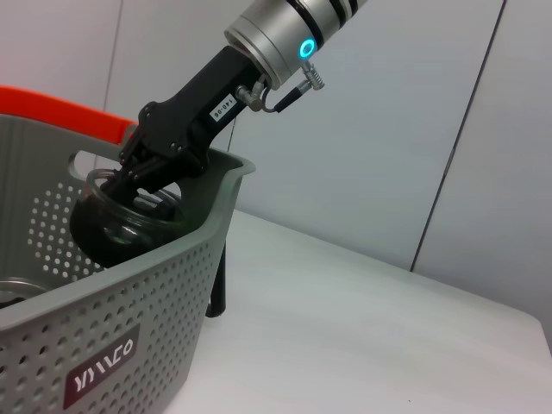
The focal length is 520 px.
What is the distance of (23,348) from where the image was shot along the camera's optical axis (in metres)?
0.208

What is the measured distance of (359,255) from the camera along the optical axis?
2.989ft

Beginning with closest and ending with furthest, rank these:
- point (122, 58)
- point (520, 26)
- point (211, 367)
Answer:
point (211, 367), point (122, 58), point (520, 26)

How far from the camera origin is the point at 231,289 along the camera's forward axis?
644mm

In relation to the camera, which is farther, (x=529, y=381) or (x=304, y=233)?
(x=304, y=233)

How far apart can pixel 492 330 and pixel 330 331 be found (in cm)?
27.6

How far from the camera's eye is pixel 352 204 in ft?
3.079

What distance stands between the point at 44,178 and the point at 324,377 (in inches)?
12.62

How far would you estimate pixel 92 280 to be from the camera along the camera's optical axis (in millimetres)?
234

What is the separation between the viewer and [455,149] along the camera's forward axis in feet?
2.863

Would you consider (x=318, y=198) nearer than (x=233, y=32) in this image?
No

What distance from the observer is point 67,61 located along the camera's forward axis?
0.551m

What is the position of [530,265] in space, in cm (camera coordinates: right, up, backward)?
(42.4, -9.0, -86.6)

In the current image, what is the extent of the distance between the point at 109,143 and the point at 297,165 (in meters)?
0.532

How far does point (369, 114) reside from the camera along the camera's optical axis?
903mm

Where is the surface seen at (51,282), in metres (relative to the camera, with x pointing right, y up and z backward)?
(-0.206, -0.068, -0.498)

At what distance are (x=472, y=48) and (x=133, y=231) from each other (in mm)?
676
